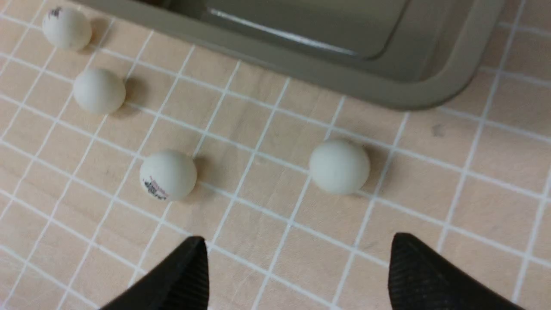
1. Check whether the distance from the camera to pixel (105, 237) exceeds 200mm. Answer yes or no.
yes
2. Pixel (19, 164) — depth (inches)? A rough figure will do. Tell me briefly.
From the lens, pixel (19, 164) is about 14in away.
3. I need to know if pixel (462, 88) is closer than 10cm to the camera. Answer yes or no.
no
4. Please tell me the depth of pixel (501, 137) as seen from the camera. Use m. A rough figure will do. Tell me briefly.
Relative to the camera, pixel (501, 137) sits at a depth of 0.27m.
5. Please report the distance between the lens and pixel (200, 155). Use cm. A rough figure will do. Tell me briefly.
Seen from the camera, pixel (200, 155) lies at a depth of 31cm.
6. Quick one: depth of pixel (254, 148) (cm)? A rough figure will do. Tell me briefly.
Measured from the camera, pixel (254, 148) is 30cm away.
